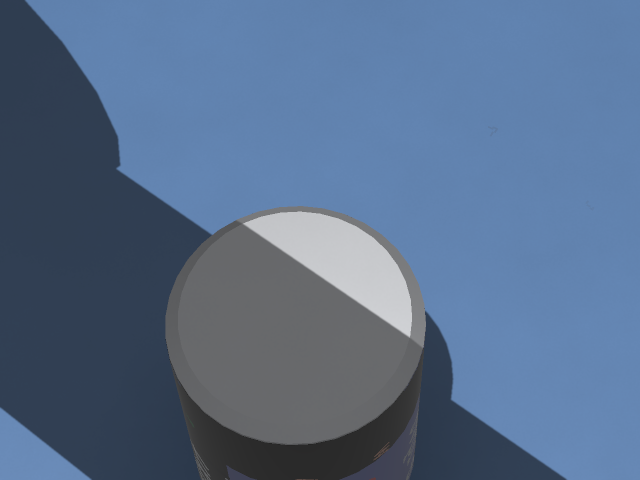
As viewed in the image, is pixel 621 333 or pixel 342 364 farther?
pixel 621 333

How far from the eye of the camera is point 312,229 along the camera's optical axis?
1.549 feet

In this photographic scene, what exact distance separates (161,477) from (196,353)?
112mm

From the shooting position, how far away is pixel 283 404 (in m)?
0.447

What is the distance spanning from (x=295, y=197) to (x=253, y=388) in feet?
0.536

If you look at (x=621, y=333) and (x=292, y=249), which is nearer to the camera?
(x=292, y=249)

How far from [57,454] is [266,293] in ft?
0.441

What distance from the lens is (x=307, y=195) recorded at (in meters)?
0.603

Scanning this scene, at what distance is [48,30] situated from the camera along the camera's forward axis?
63.9 cm

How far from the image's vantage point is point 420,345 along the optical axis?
1.503 ft

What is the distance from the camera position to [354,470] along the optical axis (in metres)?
0.477

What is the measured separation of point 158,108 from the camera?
62.2 centimetres

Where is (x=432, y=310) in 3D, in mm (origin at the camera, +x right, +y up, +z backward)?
(40, -25, -581)

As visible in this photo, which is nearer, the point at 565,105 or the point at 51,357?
the point at 51,357

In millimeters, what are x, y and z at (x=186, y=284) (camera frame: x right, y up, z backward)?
(-38, -13, -465)

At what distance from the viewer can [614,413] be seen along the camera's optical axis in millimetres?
561
